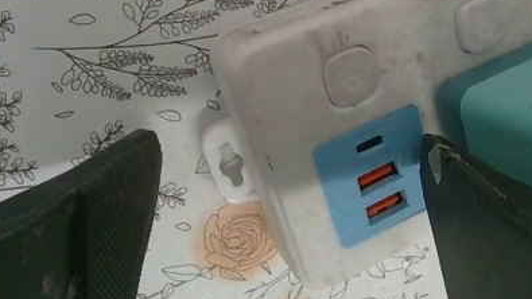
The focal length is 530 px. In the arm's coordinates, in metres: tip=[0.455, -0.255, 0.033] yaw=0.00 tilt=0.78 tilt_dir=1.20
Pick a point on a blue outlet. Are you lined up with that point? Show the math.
Blue outlet: pixel (367, 167)
Where the gripper would land if it went straight down: (287, 144)
Offset right in the picture ≈ 0.020 m
Offset up in the picture ≈ -0.006 m
Picture right, in the arm's axes = (cos(yaw), sin(yaw)) = (cos(0.00), sin(0.00)) = (1.000, 0.000)
Picture up, in the arm's axes = (-sin(yaw), cos(yaw)) = (0.000, 1.000)
Move = offset right × picture right + offset up × picture up = 0.020 × (1.000, 0.000) + (-0.006) × (0.000, 1.000) = (0.020, -0.006) m
New position = tip + move = (0.455, -0.255) + (0.020, -0.006) = (0.475, -0.261) m
Distance to move = √(0.020² + (-0.006)²) = 0.021 m
Lined up (within 0.02 m)? 0.021 ≥ 0.02, so no
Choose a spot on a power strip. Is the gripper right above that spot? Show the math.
Power strip: pixel (325, 66)
Where the gripper would land if it went straight down: (287, 144)
Offset right in the picture ≈ 0.007 m
Offset up in the picture ≈ 0.023 m
Picture right, in the arm's axes = (cos(yaw), sin(yaw)) = (cos(0.00), sin(0.00)) = (1.000, 0.000)
Picture up, in the arm's axes = (-sin(yaw), cos(yaw)) = (0.000, 1.000)
Move = offset right × picture right + offset up × picture up = 0.007 × (1.000, 0.000) + 0.023 × (0.000, 1.000) = (0.007, 0.023) m
New position = tip + move = (0.455, -0.255) + (0.007, 0.023) = (0.462, -0.232) m
Distance to move = √(0.007² + 0.023²) = 0.024 m
Lined up (within 0.02 m)? 0.024 ≥ 0.02, so no
